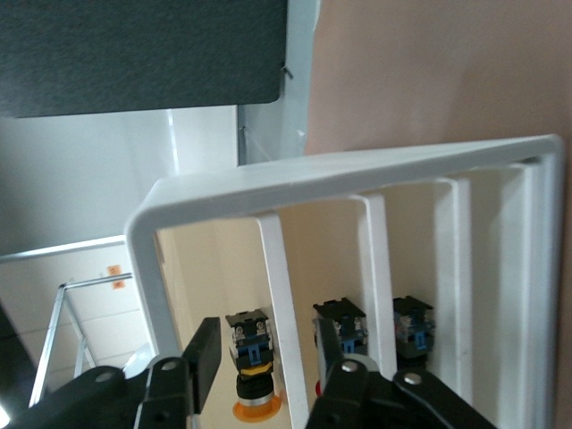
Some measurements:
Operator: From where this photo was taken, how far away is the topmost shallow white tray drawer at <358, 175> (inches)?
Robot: 7.6 in
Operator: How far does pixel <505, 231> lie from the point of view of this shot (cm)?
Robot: 27.6 cm
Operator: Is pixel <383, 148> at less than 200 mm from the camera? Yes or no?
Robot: no
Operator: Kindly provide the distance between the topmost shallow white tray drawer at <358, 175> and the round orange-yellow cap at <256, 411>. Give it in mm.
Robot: 214 mm
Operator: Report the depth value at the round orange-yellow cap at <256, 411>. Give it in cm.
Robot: 28.3 cm
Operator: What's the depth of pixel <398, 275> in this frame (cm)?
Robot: 30.0 cm
